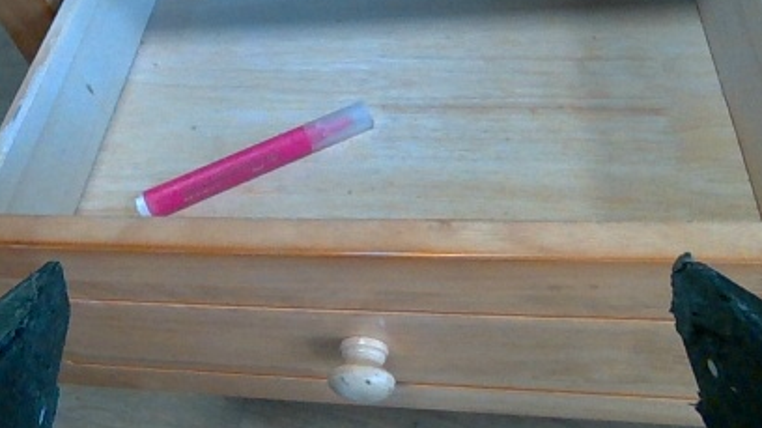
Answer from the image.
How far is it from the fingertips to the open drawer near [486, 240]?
13.6 centimetres
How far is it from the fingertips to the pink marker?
29.2 centimetres
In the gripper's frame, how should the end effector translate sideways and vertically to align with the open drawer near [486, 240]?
right: 4.9 centimetres; down: 7.6 centimetres
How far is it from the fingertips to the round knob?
18.7 centimetres
